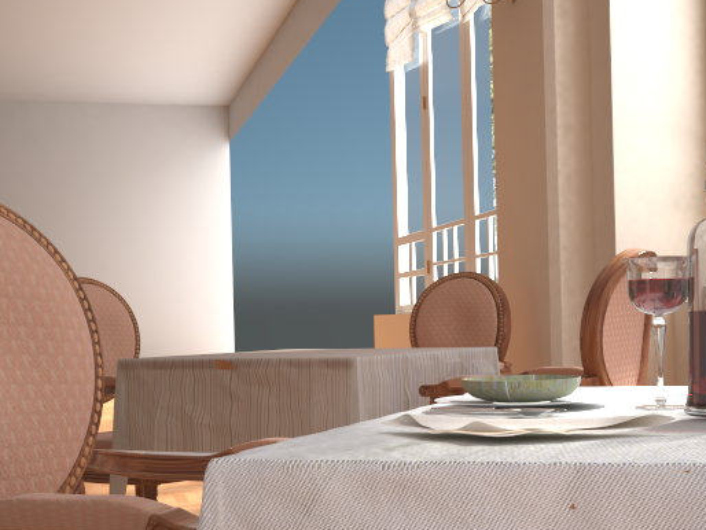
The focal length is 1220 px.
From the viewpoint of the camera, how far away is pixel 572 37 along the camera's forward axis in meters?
4.11

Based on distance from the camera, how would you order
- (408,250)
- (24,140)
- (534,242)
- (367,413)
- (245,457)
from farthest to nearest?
1. (24,140)
2. (408,250)
3. (534,242)
4. (367,413)
5. (245,457)

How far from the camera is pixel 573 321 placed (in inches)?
160

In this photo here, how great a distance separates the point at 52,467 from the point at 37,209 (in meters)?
16.9

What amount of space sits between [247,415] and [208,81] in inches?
544

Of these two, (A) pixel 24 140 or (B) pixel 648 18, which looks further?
(A) pixel 24 140

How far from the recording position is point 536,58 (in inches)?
165

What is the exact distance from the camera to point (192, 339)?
1811cm

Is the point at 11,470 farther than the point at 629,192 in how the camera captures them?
No

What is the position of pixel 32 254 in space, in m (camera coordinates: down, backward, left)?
(-0.01, -1.45, 0.37)

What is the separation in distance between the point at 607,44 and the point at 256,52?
36.7 feet

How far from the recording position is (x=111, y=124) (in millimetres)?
18029

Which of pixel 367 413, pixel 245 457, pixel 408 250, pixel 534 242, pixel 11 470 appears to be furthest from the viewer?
pixel 408 250

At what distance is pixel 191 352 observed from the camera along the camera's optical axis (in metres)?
18.1

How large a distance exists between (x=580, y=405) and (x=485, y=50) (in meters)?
5.33

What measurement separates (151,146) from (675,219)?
14805 mm

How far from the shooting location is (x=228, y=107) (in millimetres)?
18373

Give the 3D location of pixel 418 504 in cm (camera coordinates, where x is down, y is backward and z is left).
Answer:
(15, -75, -4)

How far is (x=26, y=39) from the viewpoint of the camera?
14053mm

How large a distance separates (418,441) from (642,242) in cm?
319

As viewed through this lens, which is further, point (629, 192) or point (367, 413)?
point (629, 192)

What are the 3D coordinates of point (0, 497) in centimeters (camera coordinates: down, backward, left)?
(25, -133, 38)

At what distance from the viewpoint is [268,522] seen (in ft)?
2.59
